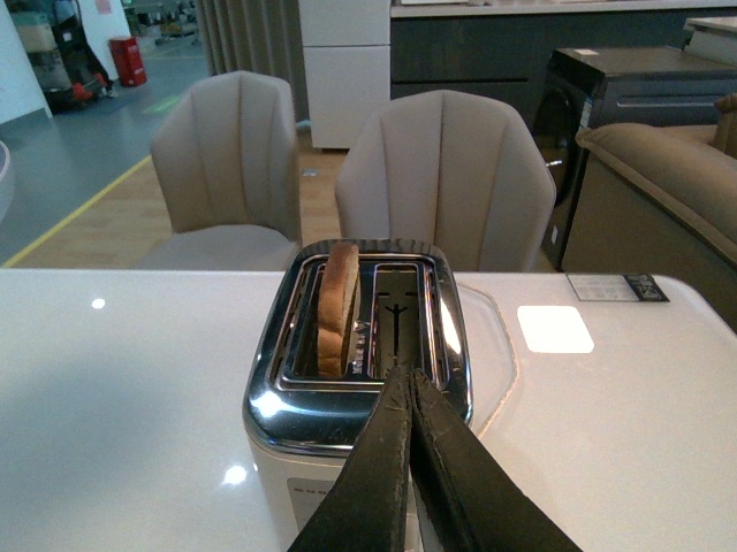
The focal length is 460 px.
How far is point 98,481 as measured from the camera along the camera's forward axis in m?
0.464

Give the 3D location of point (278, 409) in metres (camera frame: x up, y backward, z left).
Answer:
(-0.081, -0.287, 0.057)

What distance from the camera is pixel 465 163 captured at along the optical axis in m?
1.089

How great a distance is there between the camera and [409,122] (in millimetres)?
1067

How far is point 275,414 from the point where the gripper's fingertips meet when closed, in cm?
20.4

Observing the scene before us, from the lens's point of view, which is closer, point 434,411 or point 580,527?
point 434,411

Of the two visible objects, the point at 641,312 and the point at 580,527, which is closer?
the point at 580,527

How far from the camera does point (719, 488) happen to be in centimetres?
44.6

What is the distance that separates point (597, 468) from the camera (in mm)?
465

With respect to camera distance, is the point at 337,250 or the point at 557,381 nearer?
the point at 337,250

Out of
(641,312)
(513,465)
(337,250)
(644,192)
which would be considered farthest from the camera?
(644,192)

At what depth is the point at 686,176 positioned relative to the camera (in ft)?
3.914

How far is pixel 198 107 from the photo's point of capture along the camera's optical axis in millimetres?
1398

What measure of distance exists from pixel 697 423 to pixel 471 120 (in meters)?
0.783

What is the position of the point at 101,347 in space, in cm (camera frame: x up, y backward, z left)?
(-9.3, -63.4, 37.2)

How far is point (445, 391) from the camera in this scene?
29.6 cm

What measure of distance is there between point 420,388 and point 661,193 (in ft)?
4.775

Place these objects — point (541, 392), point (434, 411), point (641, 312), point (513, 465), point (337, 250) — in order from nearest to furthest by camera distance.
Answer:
point (434, 411) < point (337, 250) < point (513, 465) < point (541, 392) < point (641, 312)

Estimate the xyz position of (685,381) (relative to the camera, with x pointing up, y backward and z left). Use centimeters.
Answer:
(-12.4, -56.4, -39.4)

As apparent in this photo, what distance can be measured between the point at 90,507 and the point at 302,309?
0.989 ft

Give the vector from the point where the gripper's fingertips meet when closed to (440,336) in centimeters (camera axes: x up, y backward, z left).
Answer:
(-1.8, -24.0, -4.5)

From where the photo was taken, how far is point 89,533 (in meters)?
0.420

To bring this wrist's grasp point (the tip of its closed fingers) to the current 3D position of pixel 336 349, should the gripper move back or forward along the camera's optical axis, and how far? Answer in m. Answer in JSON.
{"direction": "forward", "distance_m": 0.236}

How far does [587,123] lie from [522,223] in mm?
950

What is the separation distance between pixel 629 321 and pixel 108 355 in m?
0.734

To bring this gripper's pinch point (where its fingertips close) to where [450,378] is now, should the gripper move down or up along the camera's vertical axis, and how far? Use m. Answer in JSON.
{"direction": "down", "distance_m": 0.042}

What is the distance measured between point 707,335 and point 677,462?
0.253 meters
